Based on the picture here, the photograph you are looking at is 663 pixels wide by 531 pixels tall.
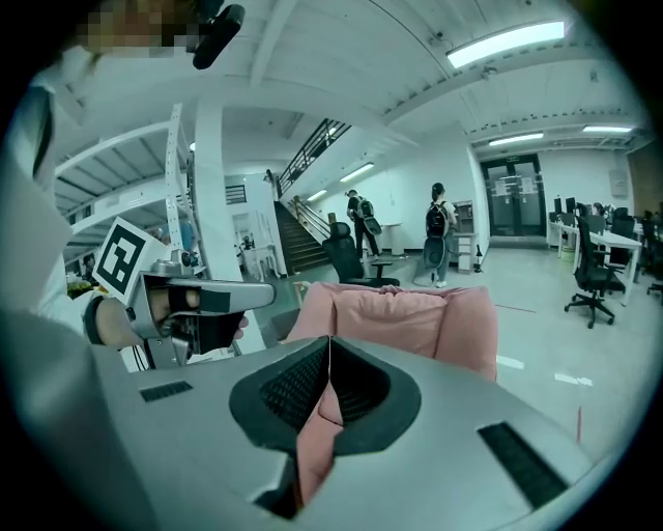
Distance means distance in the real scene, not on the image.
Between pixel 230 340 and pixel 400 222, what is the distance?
149.63 inches

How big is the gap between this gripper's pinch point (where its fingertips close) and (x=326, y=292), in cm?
51.4

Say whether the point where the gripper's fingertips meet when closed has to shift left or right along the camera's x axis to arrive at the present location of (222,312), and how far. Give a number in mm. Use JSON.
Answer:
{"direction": "left", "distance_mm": 91}

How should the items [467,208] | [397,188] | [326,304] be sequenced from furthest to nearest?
[397,188], [467,208], [326,304]

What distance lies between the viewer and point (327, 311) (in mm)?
572

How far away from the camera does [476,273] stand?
2220 mm

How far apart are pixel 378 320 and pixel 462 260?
2.911 metres

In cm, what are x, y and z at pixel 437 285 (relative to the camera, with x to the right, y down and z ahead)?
(163.5, 36.0, 210.8)

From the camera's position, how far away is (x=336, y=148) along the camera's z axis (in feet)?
9.646

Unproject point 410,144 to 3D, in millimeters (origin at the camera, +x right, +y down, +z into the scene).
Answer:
(1712, -2525, 2668)

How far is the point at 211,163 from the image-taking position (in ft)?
3.036

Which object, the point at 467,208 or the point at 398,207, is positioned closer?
the point at 467,208

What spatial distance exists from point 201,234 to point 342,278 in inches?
50.55

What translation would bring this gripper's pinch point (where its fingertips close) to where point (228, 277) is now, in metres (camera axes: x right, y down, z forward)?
(-0.776, 0.063, 0.958)

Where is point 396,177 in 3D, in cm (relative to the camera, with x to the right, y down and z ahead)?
(151.2, -195.7, 320.9)

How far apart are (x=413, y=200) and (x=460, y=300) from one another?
337.1 centimetres

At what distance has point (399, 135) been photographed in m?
2.229

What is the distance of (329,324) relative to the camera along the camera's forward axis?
0.557 m

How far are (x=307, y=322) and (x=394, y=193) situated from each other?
12.097 feet

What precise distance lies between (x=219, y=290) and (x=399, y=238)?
12.155 ft

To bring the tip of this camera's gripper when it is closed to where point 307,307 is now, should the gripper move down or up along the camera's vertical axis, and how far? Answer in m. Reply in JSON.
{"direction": "down", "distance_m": 0.124}

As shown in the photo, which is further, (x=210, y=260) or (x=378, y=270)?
(x=378, y=270)

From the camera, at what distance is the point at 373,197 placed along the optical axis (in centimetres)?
378.5

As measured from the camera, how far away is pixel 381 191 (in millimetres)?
3577

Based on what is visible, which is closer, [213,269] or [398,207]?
[213,269]

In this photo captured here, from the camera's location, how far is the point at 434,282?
2.216 m

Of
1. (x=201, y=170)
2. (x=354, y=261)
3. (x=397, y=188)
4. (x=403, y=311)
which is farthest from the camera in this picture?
(x=397, y=188)
